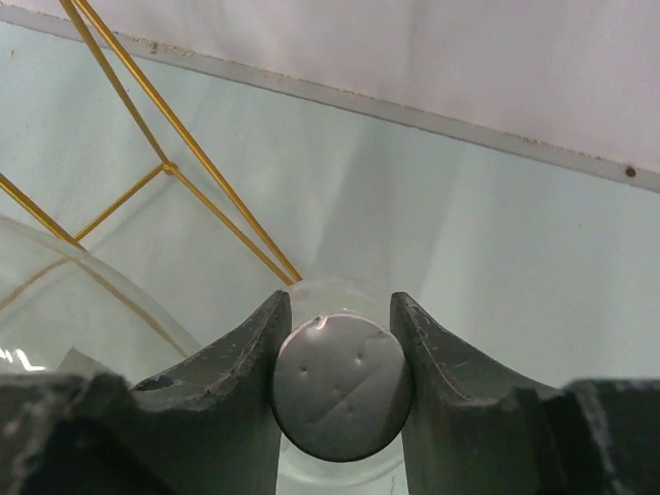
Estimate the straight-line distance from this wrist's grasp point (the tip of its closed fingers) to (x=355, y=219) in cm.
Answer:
25.0

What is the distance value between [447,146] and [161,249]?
275mm

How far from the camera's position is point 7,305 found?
196 millimetres

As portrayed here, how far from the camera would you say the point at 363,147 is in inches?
16.40

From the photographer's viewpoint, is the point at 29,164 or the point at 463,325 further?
the point at 29,164

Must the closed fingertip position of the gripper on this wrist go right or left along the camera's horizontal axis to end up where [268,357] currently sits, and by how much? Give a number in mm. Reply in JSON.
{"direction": "left", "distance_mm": 17}

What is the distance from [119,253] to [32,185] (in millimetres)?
103

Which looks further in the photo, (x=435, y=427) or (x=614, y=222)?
(x=614, y=222)

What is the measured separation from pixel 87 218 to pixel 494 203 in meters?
0.36

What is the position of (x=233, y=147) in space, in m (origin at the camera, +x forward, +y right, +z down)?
(0.410, -0.088, -0.091)

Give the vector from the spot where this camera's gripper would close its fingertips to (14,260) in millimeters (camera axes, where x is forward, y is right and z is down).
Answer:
(49, -142, -12)

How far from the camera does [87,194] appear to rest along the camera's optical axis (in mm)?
391

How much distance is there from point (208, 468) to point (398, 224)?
0.35 meters

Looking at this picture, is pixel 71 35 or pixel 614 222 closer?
pixel 614 222

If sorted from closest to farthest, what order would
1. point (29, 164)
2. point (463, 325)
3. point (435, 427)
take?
point (435, 427) < point (463, 325) < point (29, 164)

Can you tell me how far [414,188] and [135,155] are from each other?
10.00 inches

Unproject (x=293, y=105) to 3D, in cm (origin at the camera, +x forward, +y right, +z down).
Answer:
(42.6, -3.5, -13.6)

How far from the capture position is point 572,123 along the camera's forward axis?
0.40 meters

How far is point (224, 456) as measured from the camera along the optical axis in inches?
2.67

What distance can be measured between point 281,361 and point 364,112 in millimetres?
373

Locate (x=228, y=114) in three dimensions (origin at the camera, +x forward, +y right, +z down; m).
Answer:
(0.421, -0.095, -0.125)

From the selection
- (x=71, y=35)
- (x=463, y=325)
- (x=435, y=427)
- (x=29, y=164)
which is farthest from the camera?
(x=71, y=35)

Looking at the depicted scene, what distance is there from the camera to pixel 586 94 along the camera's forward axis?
0.37m

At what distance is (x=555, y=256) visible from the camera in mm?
392

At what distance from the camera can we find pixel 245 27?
40.0 cm

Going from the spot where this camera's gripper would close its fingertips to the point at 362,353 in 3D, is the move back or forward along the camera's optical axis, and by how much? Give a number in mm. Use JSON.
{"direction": "back", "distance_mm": 45}

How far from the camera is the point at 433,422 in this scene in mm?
73
